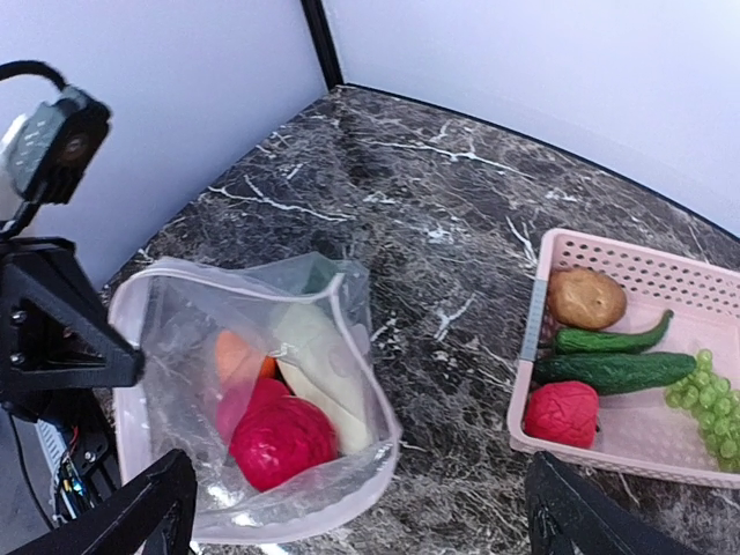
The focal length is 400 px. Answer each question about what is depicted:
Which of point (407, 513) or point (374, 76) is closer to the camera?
point (407, 513)

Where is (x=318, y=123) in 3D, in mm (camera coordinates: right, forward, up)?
(-74, 682, 282)

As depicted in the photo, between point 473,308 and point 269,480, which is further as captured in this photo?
point 473,308

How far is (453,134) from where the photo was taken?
58.9 centimetres

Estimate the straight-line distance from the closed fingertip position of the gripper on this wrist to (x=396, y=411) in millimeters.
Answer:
291

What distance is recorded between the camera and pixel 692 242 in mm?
396

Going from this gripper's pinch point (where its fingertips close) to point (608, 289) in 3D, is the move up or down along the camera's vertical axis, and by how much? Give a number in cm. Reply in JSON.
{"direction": "up", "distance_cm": 4.1}

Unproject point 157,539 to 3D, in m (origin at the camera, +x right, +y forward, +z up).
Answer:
(-0.051, 0.076, -0.066)

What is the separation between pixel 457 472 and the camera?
1.069 feet

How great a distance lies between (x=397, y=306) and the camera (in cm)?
43.7

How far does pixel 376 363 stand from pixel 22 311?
32.8 centimetres

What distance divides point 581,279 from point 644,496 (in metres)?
0.23

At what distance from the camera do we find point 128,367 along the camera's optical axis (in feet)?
0.48

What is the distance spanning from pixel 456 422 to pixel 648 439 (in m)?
0.20

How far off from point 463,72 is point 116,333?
0.63m

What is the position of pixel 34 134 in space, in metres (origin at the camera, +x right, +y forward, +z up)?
(-0.140, 0.122, 0.061)

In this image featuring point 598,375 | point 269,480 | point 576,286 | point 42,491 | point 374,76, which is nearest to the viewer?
point 269,480

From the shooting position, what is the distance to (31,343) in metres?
0.14

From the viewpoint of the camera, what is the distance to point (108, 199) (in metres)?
0.54

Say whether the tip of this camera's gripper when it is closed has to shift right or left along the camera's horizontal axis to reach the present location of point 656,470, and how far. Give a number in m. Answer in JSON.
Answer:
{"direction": "right", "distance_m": 0.224}

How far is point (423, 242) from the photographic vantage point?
0.48 meters

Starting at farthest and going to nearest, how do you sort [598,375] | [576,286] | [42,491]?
1. [42,491]
2. [576,286]
3. [598,375]

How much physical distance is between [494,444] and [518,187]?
1.106 feet

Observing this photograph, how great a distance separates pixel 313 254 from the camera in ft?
1.65

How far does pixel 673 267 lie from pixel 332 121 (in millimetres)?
579

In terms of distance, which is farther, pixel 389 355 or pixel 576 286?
pixel 389 355

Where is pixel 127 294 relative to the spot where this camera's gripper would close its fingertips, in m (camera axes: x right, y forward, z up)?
(-0.101, 0.059, 0.045)
